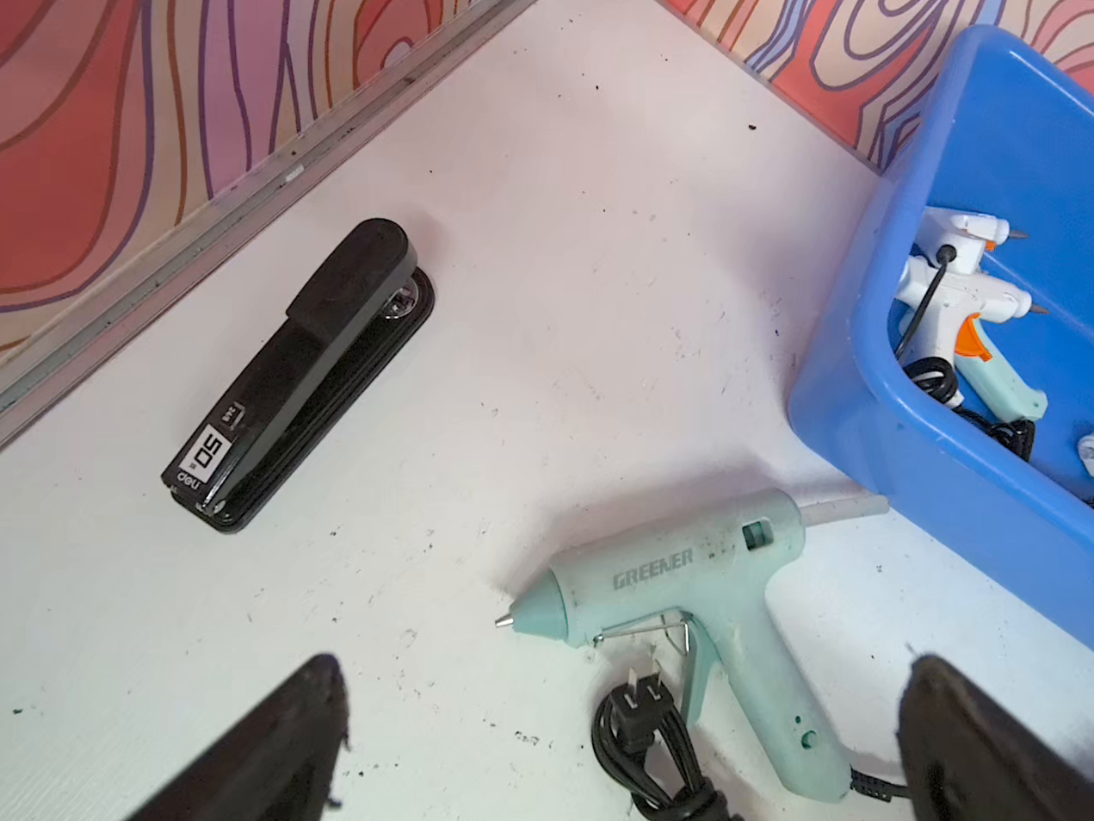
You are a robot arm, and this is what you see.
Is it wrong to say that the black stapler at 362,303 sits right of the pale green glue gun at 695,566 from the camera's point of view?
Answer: Yes.
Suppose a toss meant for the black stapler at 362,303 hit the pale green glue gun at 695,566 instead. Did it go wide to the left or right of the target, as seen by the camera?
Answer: Right.
